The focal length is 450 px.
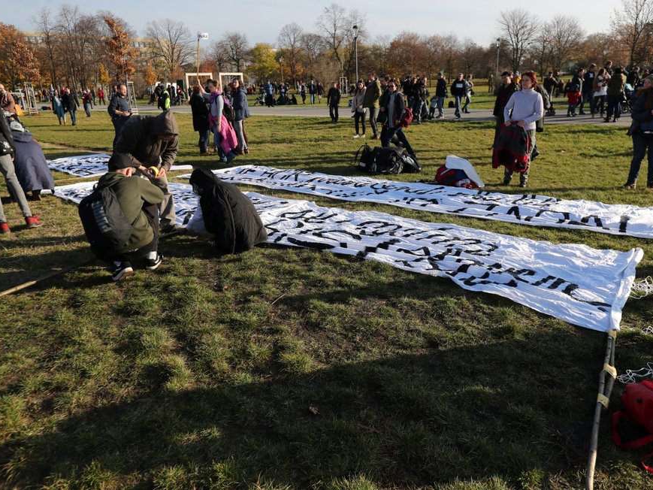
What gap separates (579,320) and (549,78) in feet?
65.4

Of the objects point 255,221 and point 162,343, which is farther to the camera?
point 255,221

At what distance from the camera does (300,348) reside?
12.4 ft

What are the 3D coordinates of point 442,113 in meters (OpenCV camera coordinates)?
(5.63, -6.37, 21.55)

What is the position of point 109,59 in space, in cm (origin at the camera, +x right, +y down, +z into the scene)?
(-2513, -2146, 5251)

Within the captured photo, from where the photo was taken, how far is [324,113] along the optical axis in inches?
1025

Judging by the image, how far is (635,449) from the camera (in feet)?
8.86

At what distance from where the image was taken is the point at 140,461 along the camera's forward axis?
8.86 feet

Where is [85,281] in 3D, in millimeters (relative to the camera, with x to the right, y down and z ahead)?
(-2687, 406, 5062)

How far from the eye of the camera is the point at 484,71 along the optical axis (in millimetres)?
64504

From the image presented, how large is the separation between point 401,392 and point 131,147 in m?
4.62

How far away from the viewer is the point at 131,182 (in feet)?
15.6

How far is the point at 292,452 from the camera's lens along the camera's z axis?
2755 millimetres

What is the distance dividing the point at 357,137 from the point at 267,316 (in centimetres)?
1249

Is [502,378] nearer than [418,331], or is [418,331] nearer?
[502,378]

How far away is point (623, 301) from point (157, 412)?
4.26m

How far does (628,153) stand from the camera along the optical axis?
11.9 metres

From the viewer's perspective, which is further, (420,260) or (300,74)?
(300,74)

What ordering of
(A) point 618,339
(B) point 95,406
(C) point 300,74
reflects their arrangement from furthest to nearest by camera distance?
(C) point 300,74 → (A) point 618,339 → (B) point 95,406

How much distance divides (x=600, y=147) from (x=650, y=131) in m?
5.47

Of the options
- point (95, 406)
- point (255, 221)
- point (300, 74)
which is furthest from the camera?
point (300, 74)

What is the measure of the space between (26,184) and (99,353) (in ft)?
19.8

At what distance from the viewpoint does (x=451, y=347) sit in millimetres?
3749
